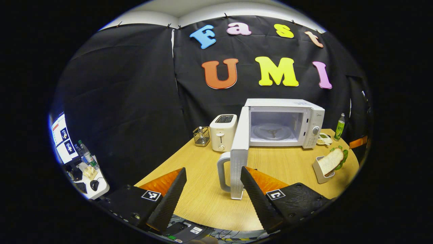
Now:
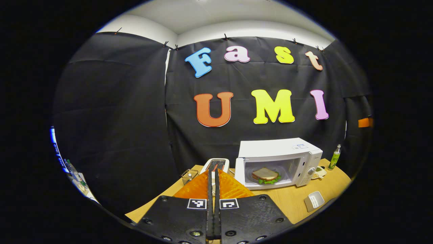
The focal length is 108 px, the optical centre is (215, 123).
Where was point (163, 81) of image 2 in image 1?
[171, 55]
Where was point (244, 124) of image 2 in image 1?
[250, 86]
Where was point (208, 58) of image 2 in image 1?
[211, 33]
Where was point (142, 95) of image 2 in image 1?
[153, 68]
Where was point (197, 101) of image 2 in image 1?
[205, 67]
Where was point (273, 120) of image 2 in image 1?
[277, 83]
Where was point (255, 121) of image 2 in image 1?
[260, 83]
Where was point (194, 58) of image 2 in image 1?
[198, 33]
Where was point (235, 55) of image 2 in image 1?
[237, 30]
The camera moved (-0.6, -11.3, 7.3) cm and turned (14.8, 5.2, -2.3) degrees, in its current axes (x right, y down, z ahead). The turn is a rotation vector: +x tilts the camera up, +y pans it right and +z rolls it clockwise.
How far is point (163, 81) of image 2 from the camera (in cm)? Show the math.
Match in image 1: (171, 55)
Lens distortion: too large to triangulate
Depth: about 79.2 cm
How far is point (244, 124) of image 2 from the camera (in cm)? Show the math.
Match in image 1: (250, 86)
Lens distortion: too large to triangulate
Depth: about 79.7 cm
